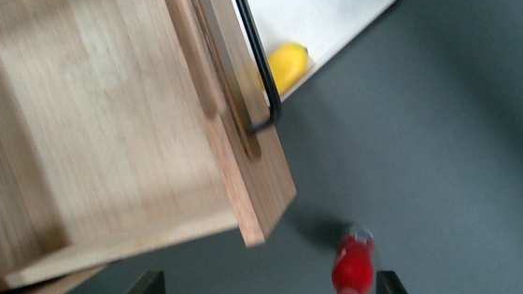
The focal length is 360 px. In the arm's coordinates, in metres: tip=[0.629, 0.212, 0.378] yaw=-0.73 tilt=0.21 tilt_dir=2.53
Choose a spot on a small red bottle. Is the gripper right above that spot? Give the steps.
Small red bottle: at (352, 274)
Spot straight below the gripper: (337, 149)
Gap right in the image ≈ 0.028 m
Gap up in the image ≈ -0.128 m
Image right, in the arm's axes = (cos(yaw), sin(yaw)) = (cos(-0.73), sin(-0.73)) = (0.745, -0.667)
Image up, in the arm's axes = (-sin(yaw), cos(yaw)) = (0.667, 0.745)
Move = gap right × image right + gap up × image up = 0.028 × (0.745, -0.667) + (-0.128) × (0.667, 0.745) = (-0.065, -0.114) m
Goal = tip + move = (0.629, 0.212) + (-0.065, -0.114) = (0.564, 0.098) m
Distance to move = √((-0.065)² + (-0.114)²) = 0.131 m
Lined up (within 0.02 m)? 0.131 ≥ 0.02, so no
